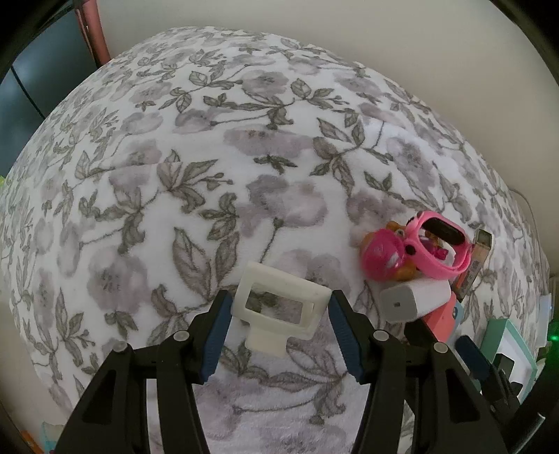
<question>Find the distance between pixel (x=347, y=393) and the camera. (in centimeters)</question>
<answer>13.0 centimeters</answer>
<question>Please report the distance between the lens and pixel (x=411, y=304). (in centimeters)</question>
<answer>11.8 centimeters</answer>
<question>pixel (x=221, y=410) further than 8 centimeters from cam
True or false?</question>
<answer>true</answer>
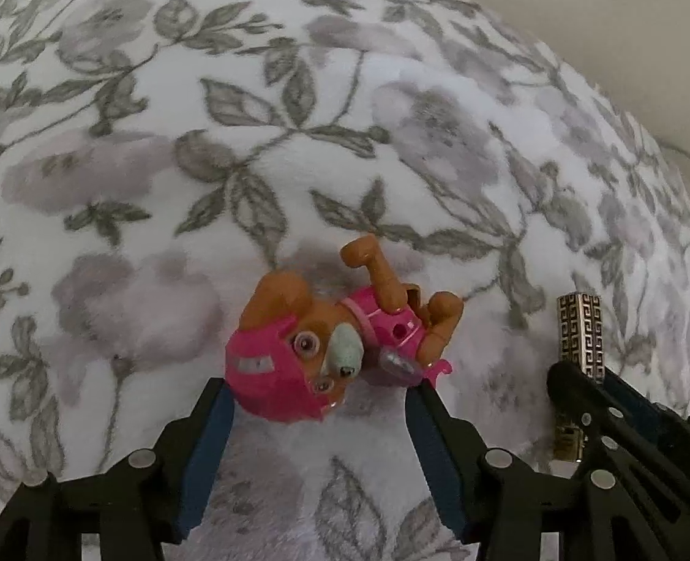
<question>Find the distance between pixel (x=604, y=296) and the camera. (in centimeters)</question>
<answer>17.9 centimeters</answer>
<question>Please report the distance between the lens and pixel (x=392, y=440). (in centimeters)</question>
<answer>13.0 centimeters</answer>
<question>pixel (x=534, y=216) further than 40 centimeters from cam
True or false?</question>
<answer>false</answer>
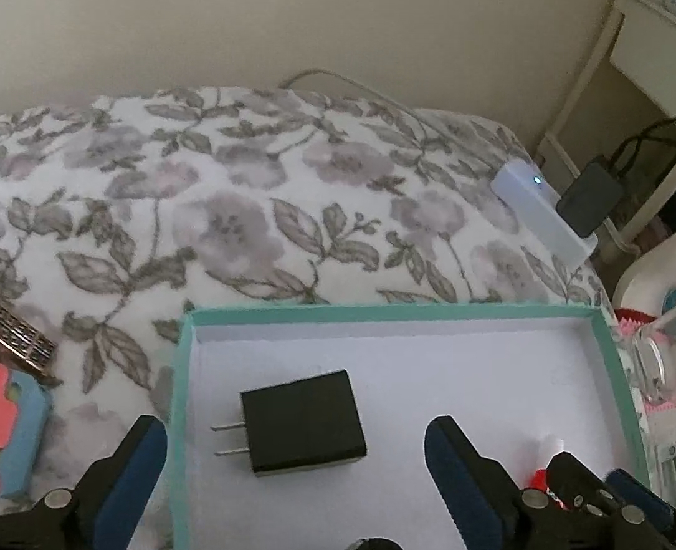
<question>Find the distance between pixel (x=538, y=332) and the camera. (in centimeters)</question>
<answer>25.4 centimeters</answer>
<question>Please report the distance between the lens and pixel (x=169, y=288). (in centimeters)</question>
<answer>21.3 centimeters</answer>
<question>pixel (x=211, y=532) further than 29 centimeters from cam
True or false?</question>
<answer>false</answer>
